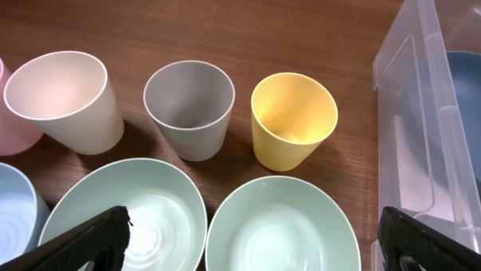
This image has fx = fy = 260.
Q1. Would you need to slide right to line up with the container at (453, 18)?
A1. Yes.

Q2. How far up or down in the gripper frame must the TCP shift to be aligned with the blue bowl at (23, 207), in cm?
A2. 9.9 down

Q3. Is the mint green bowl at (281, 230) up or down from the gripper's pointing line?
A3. down

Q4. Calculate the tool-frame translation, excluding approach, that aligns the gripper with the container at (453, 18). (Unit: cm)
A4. 25.2 to the right / 5.3 up

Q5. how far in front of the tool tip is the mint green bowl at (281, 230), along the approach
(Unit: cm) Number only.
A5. 11.0

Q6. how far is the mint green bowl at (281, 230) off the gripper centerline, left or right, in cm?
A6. 2.5 to the right

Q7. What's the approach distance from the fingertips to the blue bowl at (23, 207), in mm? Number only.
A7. 110

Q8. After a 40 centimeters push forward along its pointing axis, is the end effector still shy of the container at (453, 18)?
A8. No.

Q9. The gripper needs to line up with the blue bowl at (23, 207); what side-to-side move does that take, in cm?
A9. 21.4 to the left

